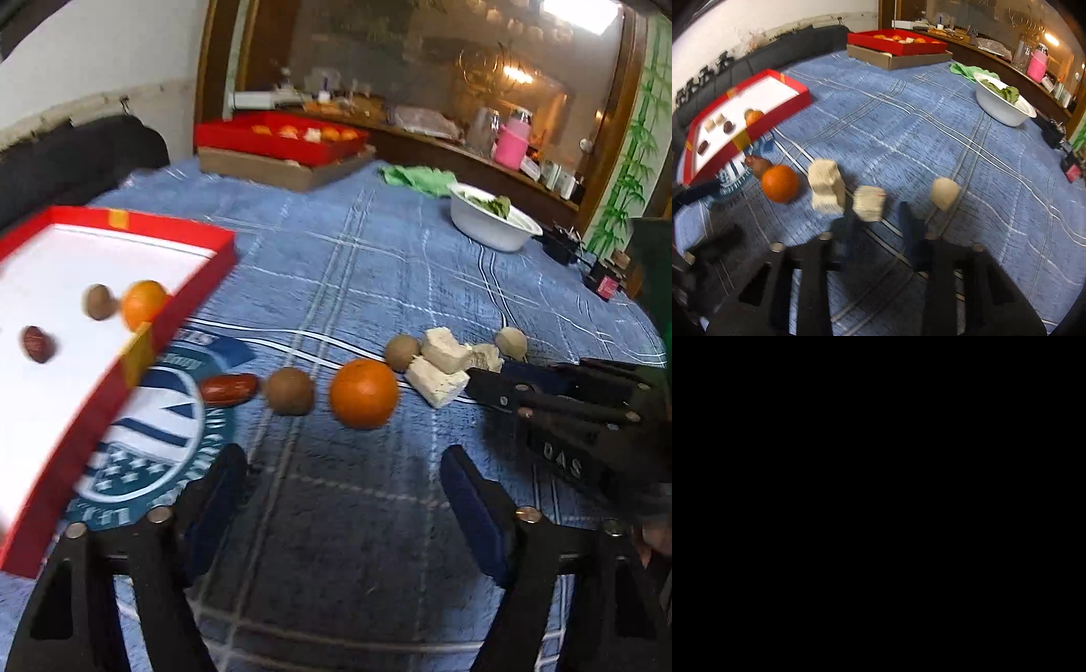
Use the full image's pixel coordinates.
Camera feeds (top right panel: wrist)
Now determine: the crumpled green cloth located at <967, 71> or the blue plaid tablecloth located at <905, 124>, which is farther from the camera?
crumpled green cloth
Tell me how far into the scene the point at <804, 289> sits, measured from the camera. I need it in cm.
4.2
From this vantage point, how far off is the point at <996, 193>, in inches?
5.3
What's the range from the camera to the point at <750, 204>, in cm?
12.3
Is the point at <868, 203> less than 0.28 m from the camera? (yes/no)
Yes.
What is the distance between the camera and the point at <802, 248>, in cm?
6.9
